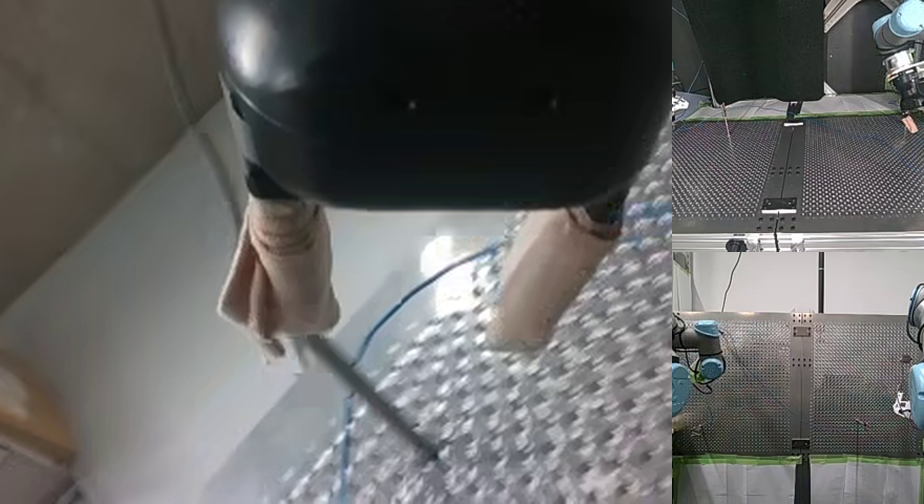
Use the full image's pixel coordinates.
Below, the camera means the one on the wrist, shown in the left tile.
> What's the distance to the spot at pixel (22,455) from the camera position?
1.40 m
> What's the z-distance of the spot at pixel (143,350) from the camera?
1.75 m
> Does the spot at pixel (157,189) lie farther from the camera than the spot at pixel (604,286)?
Yes
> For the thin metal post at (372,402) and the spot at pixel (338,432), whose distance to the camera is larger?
The spot at pixel (338,432)
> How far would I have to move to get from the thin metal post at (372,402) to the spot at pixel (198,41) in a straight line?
2.44 m
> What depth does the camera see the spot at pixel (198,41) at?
2.53 m
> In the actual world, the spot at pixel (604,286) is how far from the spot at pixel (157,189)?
2.15 m
